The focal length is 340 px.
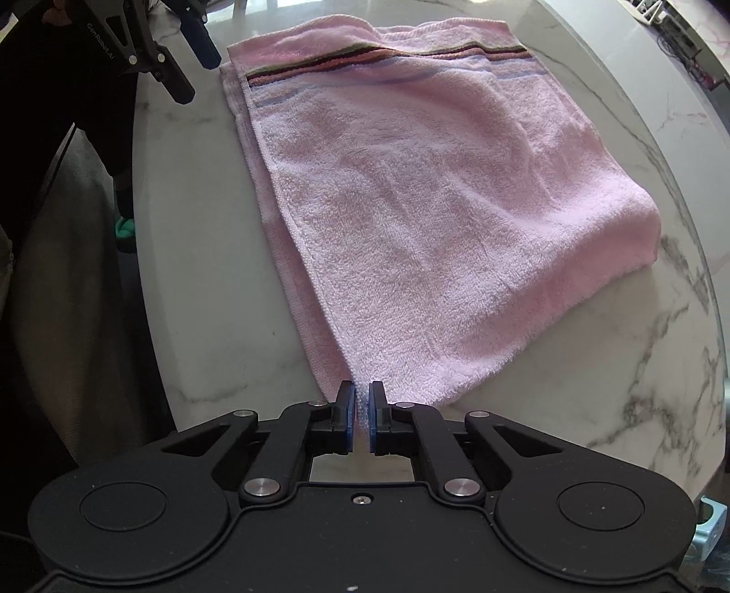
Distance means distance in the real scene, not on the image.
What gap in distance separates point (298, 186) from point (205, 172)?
7.2cm

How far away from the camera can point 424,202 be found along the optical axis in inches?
8.41

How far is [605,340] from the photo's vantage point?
0.23 m

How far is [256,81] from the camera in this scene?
221mm

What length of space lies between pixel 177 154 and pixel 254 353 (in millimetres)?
162

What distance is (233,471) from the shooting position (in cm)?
6.9

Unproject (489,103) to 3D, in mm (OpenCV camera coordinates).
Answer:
(98, -161, 218)

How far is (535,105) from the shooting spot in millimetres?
254

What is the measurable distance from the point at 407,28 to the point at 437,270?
267 millimetres

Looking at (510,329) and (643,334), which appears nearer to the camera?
(510,329)

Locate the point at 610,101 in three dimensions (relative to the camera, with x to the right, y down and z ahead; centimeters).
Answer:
(31.0, -26.1, 28.4)

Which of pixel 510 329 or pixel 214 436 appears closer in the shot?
pixel 214 436

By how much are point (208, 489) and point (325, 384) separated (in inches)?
5.52

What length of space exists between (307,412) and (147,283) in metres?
0.17

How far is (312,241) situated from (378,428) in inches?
5.24

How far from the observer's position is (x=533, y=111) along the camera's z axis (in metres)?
0.25

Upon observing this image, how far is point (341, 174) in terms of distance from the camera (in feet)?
0.69

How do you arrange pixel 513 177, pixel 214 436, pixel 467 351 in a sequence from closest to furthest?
1. pixel 214 436
2. pixel 467 351
3. pixel 513 177

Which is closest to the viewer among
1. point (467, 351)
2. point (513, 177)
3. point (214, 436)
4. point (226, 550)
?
point (226, 550)

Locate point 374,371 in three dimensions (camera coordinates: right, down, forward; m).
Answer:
(0.005, 0.030, 0.164)

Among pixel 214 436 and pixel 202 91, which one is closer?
pixel 214 436

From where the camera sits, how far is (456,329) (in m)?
0.19

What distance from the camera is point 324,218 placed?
0.20m
